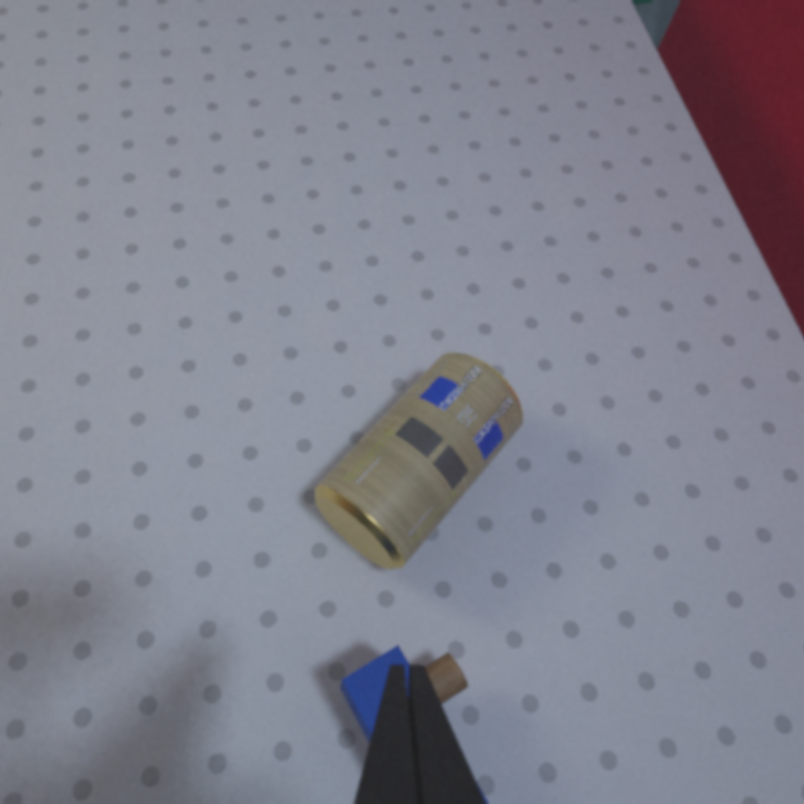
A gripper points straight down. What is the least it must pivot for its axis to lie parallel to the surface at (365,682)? 90 deg
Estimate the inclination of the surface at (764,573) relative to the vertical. 90 deg
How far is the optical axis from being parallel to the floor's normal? 26 deg
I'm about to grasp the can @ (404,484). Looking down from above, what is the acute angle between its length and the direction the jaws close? 51 deg
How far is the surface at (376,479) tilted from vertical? 81 deg
